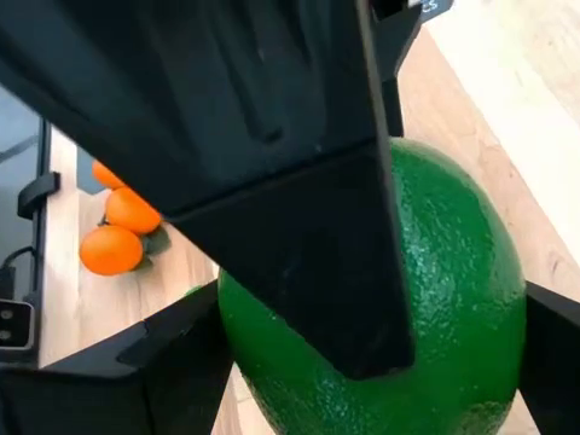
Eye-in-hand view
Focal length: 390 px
estimated 3D distance, the point at 248,357 to the point at 498,169: 9.2 inches
distance from the point at 324,196 to the point at 543,120: 10.7 inches
the point at 423,311 camera distance: 2.3 inches
range the point at 423,311 to the point at 430,80: 11.1 inches
the point at 430,80 depth estimate: 11.7 inches
the point at 82,338 range from camera: 13.7 inches
